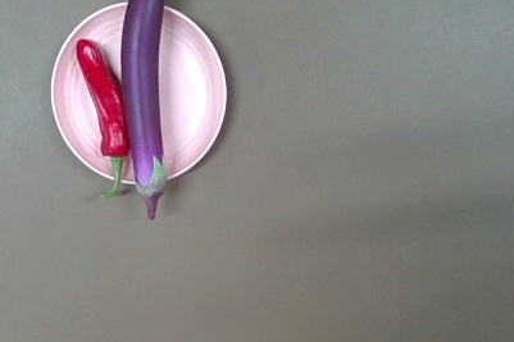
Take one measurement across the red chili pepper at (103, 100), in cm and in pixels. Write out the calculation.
Real size ≈ 15.9 cm
Edge pixels: (93, 42), (119, 184)
Size in the image = √((119 - 93)² + (184 - 42)²) = 144 px
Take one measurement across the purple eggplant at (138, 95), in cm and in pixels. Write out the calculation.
Real size ≈ 3.6 cm
Edge pixels: (124, 96), (158, 95)
Size in the image = √((158 - 124)² + (96 - 95)²) = 34 px
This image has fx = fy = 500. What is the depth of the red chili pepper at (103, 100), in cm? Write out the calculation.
Distance = focal length · real size / size in the image = 500 · 15.9 / 144 = 55.2 cm
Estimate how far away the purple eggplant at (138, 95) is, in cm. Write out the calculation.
Distance = focal length · real size / size in the image = 500 · 3.6 / 34 = 52.9 cm
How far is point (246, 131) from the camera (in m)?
0.579
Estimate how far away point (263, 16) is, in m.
0.548
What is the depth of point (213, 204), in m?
0.602
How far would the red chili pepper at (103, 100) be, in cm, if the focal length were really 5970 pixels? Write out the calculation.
Distance = focal length · real size / size in the image = 5970 · 15.9 / 144 = 659.2 cm
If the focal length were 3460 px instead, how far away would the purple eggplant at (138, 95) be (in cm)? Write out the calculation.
Distance = focal length · real size / size in the image = 3460 · 3.6 / 34 = 366.4 cm
